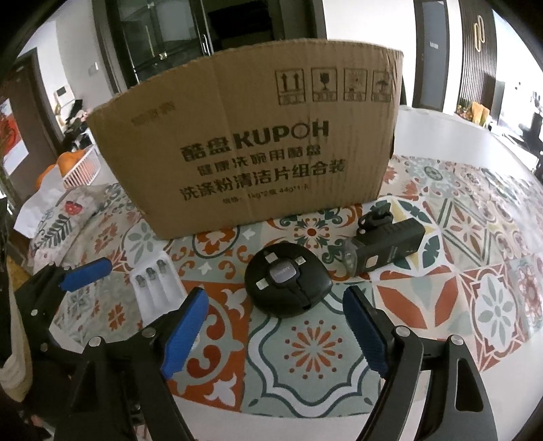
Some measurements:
The actual distance between pixel (x=260, y=66) and pixel (x=417, y=97) is close to 151.6in.
Checking pixel (x=414, y=179) against pixel (x=378, y=98), the farther from the camera turns out to be pixel (x=414, y=179).
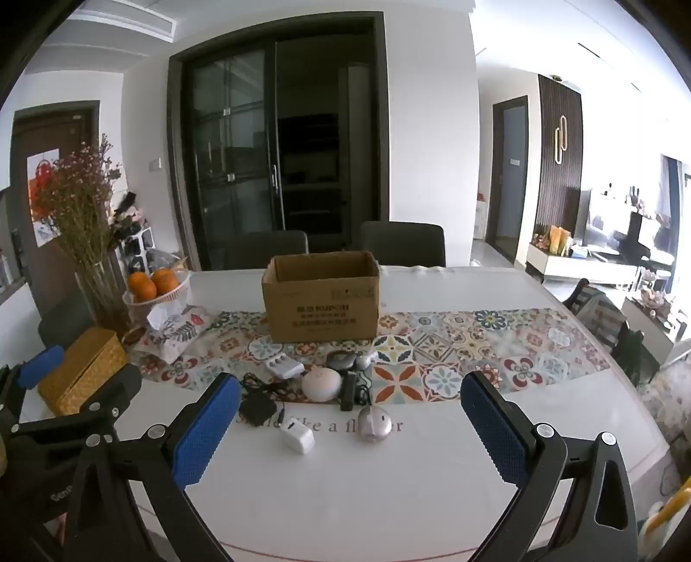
The actual distance between the table at (x=389, y=497) and pixel (x=442, y=477) is close to 3.2in.
Checking pixel (x=446, y=284) against pixel (x=202, y=230), the farther from the camera turns out to be pixel (x=202, y=230).
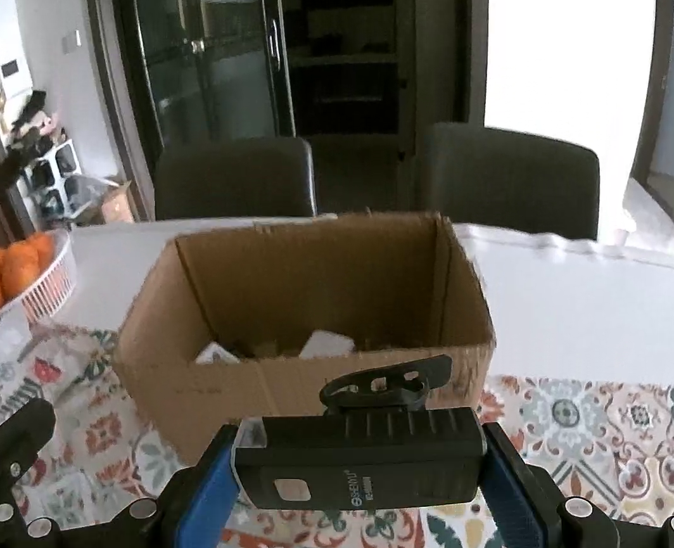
The actual distance between the patterned mat at (x=638, y=450) and pixel (x=468, y=362) is close to 9.8in.
Checking the cardboard box at (x=290, y=386) against pixel (x=477, y=28), the farther from the camera turns out to be pixel (x=477, y=28).
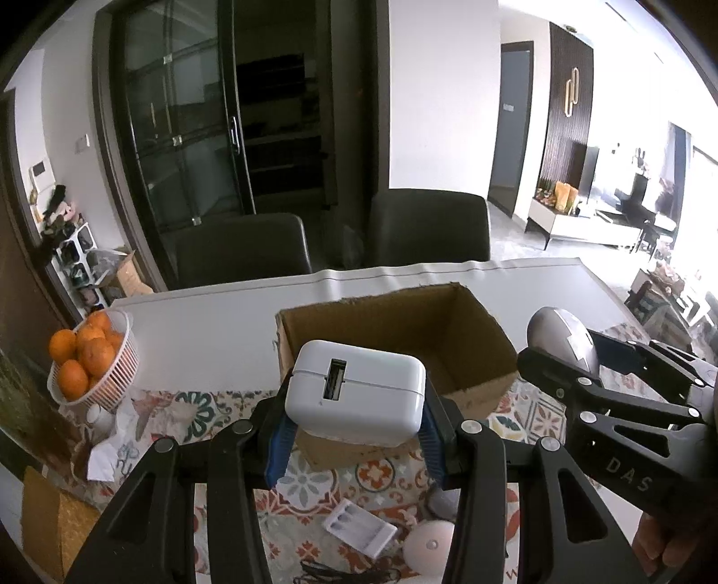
The actual distance between pixel (x=518, y=384) and the white compartmented battery holder at (x=360, y=532) is close to 13.0in.
Checking the white compartmented battery holder at (x=360, y=532) against the open brown cardboard box at (x=404, y=322), the farther from the camera turns out to be the open brown cardboard box.
